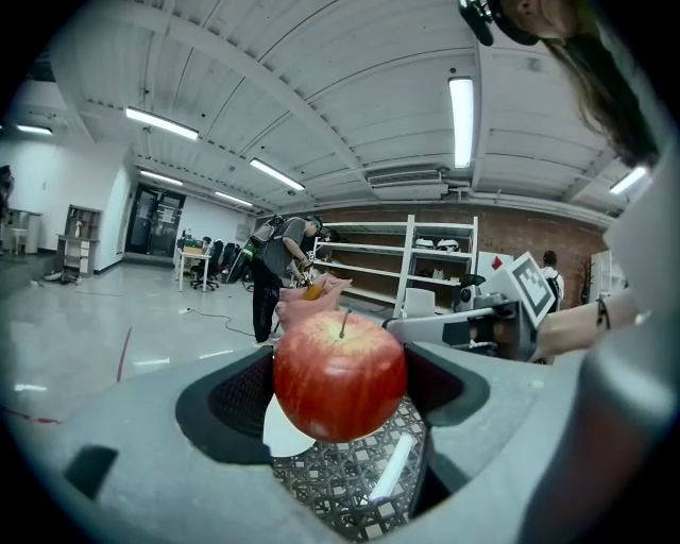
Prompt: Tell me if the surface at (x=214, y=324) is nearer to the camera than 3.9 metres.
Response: Yes

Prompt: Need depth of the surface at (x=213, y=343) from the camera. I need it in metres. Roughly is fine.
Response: 1.38

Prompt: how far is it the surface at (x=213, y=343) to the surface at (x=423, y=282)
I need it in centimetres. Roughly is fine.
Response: 337

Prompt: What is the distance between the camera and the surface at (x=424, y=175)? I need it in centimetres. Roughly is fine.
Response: 239

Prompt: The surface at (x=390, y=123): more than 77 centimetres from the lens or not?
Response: Yes

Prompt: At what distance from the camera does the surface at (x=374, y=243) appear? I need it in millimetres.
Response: 3612

